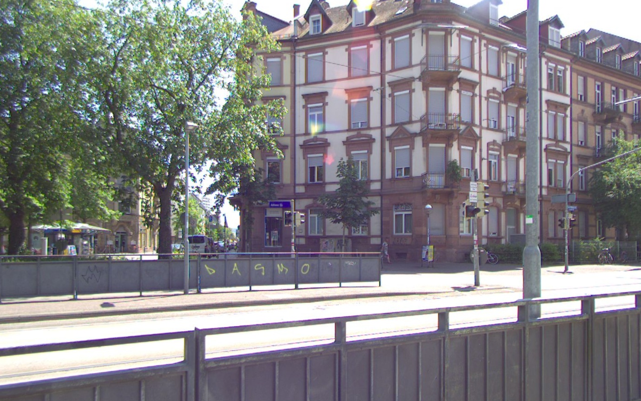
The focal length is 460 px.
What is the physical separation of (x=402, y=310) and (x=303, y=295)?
2540mm

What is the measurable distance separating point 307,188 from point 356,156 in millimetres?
4228

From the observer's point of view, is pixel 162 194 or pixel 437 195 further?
pixel 437 195

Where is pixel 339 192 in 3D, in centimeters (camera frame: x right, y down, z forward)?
(114, -41, 2799)

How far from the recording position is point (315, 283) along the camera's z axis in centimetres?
1327

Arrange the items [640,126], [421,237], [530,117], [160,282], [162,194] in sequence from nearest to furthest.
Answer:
[530,117] → [160,282] → [162,194] → [421,237] → [640,126]

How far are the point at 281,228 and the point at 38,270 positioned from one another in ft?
81.0

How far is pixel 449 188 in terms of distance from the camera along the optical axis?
97.9ft

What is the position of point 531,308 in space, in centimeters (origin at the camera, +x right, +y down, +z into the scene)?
(454, 223, 989)

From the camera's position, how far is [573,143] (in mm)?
38825

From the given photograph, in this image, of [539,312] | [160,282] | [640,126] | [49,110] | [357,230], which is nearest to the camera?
[539,312]

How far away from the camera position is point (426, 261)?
28207mm

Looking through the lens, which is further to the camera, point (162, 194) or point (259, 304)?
point (162, 194)

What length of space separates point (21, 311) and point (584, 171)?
4195 cm

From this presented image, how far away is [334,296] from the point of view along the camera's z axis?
11.2 metres

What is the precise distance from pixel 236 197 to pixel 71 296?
26.0 meters

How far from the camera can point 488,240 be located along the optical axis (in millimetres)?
32725

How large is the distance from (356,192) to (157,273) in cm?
1913

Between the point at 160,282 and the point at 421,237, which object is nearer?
the point at 160,282

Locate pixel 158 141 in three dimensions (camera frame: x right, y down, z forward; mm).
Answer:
(-7316, -2526, 20547)

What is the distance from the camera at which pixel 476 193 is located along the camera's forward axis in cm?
1560

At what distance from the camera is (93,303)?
29.2 feet

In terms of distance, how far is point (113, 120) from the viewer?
1873 centimetres
